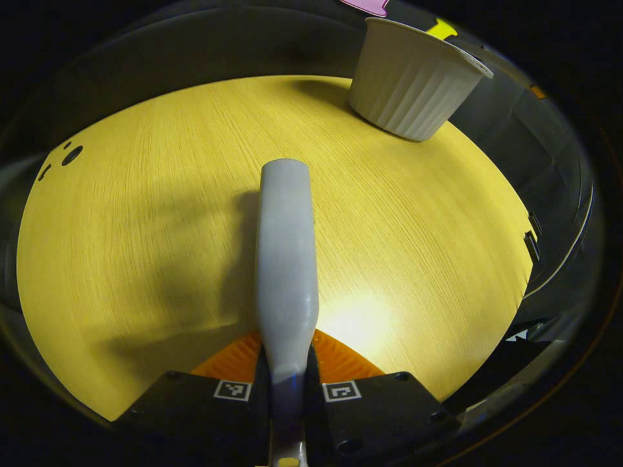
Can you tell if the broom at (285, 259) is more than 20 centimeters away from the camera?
Nope
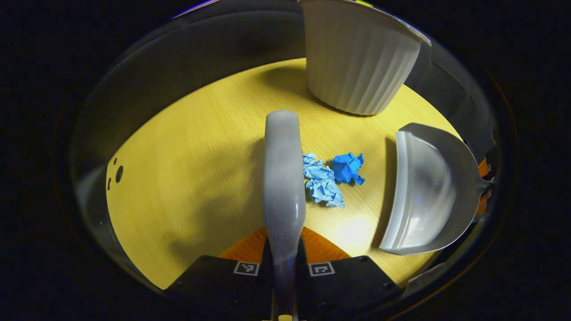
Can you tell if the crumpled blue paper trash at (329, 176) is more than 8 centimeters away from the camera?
Yep
